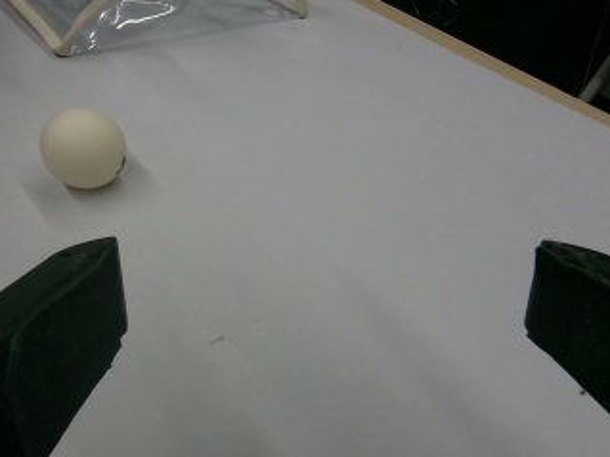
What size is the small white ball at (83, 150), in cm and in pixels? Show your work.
True size ≈ 3.8 cm
Edge pixels: (83, 109), (83, 188)
Apparent size = 188 - 109 = 79 px
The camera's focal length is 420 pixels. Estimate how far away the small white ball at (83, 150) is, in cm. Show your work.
Depth = focal length × true size / apparent size = 420 × 3.8 / 79 = 20.2 cm
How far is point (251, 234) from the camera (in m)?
0.21
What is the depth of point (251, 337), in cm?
17.3
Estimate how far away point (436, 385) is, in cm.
17.1
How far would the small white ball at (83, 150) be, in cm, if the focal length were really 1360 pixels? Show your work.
Depth = focal length × true size / apparent size = 1360 × 3.8 / 79 = 65.4 cm
